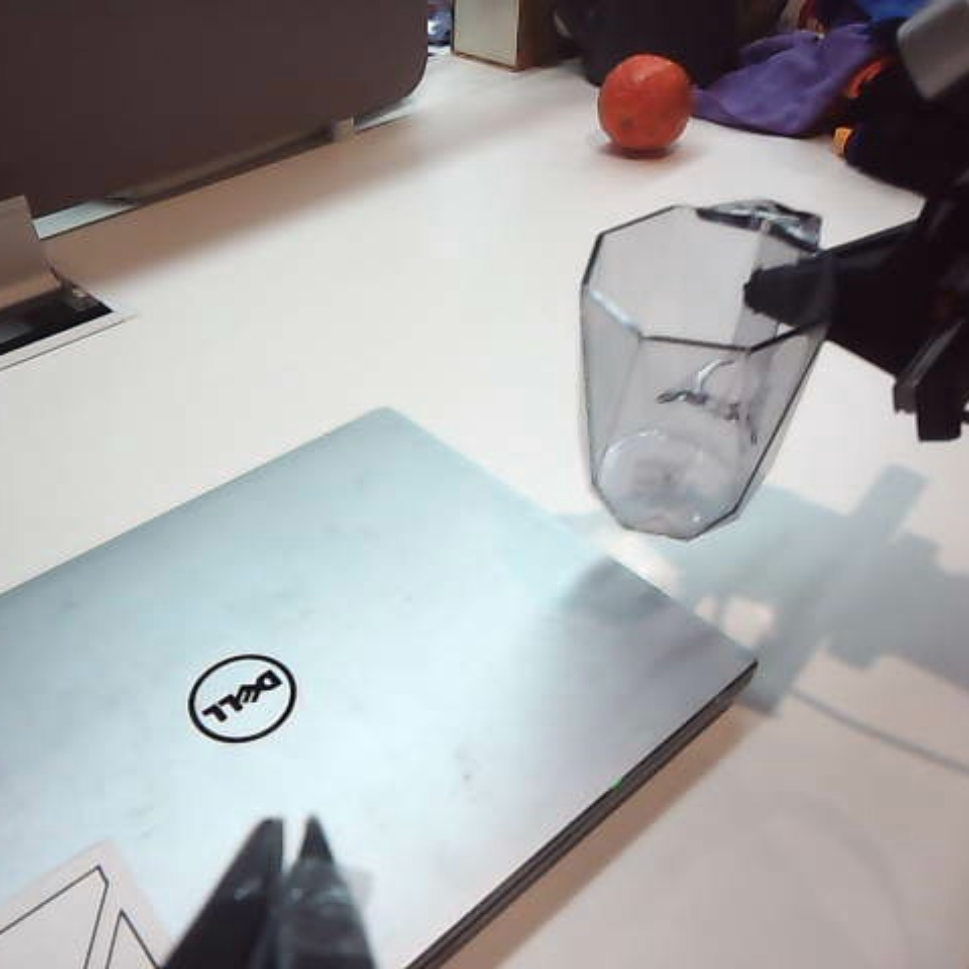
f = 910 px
Of the laptop lid and the orange ball, the one farther from the camera is the orange ball.
From the image, the width of the orange ball is estimated at 77 mm.
The distance of the laptop lid seen at column 326, row 647 from the orange ball seen at column 644, row 101 is about 593 mm.
